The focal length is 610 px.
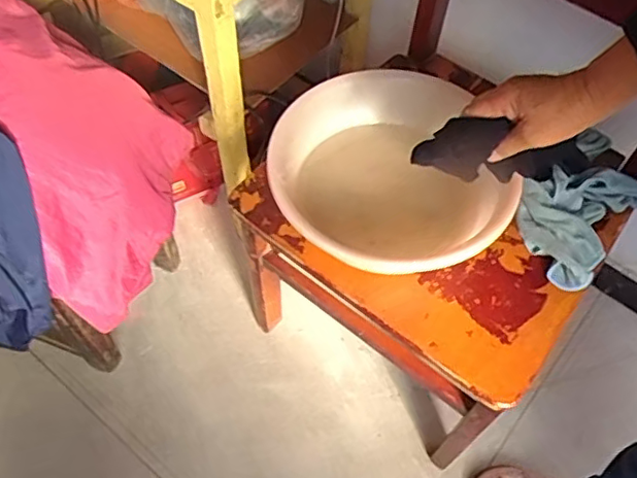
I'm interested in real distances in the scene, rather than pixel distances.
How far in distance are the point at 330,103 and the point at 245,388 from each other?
535mm

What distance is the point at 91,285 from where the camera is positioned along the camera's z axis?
2.293ft

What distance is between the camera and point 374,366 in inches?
41.74

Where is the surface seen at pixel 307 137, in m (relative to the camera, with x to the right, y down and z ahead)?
(-0.013, -0.124, 0.741)

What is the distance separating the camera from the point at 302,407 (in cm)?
103.0

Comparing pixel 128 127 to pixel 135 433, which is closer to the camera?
pixel 128 127

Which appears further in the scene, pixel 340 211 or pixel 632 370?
pixel 632 370

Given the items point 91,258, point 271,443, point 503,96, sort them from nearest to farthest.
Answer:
point 503,96
point 91,258
point 271,443

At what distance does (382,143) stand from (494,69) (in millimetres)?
263

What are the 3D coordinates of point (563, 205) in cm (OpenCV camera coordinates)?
(29.6, -4.1, 73.4)

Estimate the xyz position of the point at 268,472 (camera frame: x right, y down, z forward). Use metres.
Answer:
(-0.080, 0.375, 0.974)

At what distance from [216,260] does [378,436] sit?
45.0 centimetres

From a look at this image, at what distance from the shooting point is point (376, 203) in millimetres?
744

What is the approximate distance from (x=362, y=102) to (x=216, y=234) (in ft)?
1.795

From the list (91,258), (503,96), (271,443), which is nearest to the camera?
(503,96)

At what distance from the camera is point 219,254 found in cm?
119.2

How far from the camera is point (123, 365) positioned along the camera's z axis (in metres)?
1.068

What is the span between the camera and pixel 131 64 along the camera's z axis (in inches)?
53.06

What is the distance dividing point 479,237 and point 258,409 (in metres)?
0.556

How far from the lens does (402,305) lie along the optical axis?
69.3cm

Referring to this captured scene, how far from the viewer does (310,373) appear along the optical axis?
1057mm

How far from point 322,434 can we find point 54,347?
495 mm

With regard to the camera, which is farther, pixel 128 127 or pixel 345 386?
pixel 345 386
